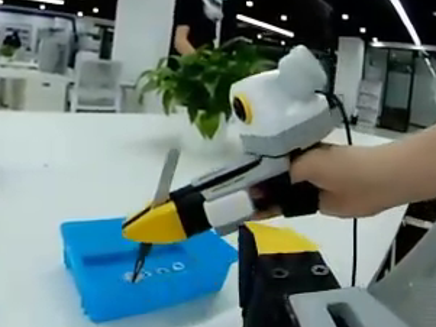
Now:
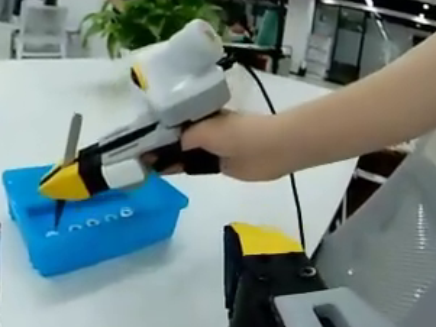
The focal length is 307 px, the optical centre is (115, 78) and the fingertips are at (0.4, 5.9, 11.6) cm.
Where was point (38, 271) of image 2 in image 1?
[88, 316]
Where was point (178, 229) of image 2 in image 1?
[227, 284]
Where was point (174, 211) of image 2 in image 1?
[224, 267]
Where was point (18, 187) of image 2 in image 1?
[76, 237]
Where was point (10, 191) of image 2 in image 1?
[68, 241]
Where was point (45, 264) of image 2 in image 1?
[96, 310]
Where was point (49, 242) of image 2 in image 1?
[103, 290]
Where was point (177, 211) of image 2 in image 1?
[227, 267]
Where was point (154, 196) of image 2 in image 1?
[206, 251]
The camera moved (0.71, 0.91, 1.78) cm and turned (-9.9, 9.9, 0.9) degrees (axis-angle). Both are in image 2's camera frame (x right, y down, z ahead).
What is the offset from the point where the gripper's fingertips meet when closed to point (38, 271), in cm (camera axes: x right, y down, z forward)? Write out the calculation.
In image 1: (88, 316)
Lens distortion: too large to triangulate
Estimated depth ≈ 22.6 cm
Right of the camera ≈ -6.8 cm
Down from the camera ≈ 17.0 cm
From the fingertips = (right, down, depth) - fingertips = (-6.8, 17.0, 22.6) - (0.4, 5.9, 11.6) = (-7.2, 11.1, 11.0) cm
Between the fingers? no
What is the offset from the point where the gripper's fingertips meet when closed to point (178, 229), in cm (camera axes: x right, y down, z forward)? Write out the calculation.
In image 1: (227, 284)
Lens distortion: too large to triangulate
Estimated depth ≈ 31.6 cm
Right of the camera ≈ 7.3 cm
Down from the camera ≈ 17.3 cm
From the fingertips = (right, down, depth) - fingertips = (7.3, 17.3, 31.6) - (0.4, 5.9, 11.6) = (6.9, 11.4, 20.0) cm
Between the fingers? no
